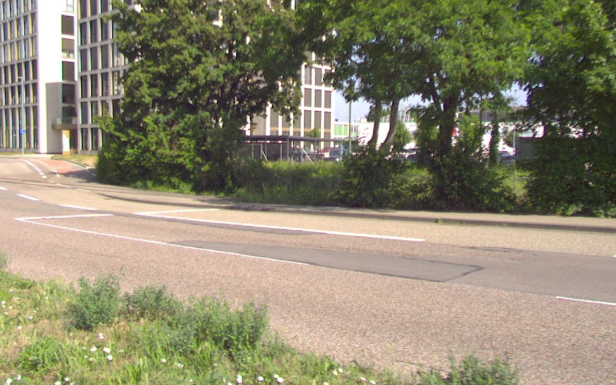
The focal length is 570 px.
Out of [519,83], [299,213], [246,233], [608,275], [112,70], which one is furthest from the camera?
[112,70]

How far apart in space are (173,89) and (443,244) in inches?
912

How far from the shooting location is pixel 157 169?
2969 centimetres

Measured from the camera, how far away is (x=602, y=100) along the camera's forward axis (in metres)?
15.1

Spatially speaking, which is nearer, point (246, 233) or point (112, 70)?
point (246, 233)

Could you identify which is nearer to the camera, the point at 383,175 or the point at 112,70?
the point at 383,175

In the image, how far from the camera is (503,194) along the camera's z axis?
58.1ft

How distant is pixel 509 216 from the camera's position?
15.9 m

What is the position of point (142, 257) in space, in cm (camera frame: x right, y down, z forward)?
(-262, 100, 878)

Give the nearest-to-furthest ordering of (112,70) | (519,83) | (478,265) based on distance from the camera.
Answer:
(478,265) < (519,83) < (112,70)

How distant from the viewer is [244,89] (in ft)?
116

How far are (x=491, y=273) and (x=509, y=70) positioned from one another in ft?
26.6

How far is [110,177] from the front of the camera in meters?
32.7

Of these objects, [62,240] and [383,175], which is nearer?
[62,240]

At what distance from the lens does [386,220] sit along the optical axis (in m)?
15.7

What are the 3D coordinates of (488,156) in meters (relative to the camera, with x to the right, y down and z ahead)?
(5.46, -1.08, 17.89)

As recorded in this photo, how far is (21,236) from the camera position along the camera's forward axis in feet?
37.3

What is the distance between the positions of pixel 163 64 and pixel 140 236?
801 inches

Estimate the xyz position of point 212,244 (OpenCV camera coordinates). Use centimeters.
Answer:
(-177, 93, 1034)

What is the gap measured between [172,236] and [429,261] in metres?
5.56

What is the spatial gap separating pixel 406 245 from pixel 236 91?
28386mm

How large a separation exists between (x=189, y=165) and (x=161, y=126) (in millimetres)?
3817

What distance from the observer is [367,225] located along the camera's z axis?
14095 millimetres
